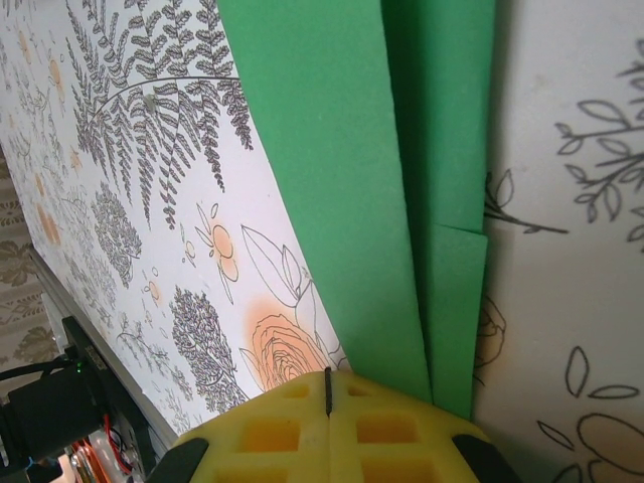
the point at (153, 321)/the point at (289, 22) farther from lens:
point at (153, 321)
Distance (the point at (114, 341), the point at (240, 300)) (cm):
21.8
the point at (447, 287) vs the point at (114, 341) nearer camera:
point at (447, 287)
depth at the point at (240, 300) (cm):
11.8
